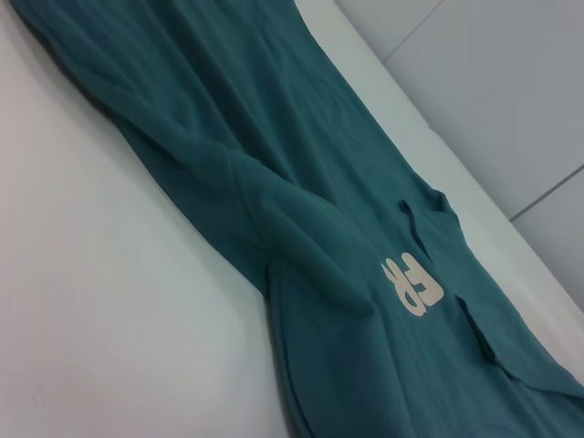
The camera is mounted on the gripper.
Operator: Pixel (281, 188) is it farther from camera than pixel (492, 286)?
Robot: no
Operator: From where the camera is, is the shirt at (301, 210) the more distant one compared to pixel (274, 380)?
Robot: yes
Operator: what depth is pixel (201, 344) at
(Unit: metres) No need to be exact. Just the number.
Robot: 0.24
Operator: Quick one: depth of pixel (249, 194) (metres)? No need to be exact. Just the number.
Robot: 0.30
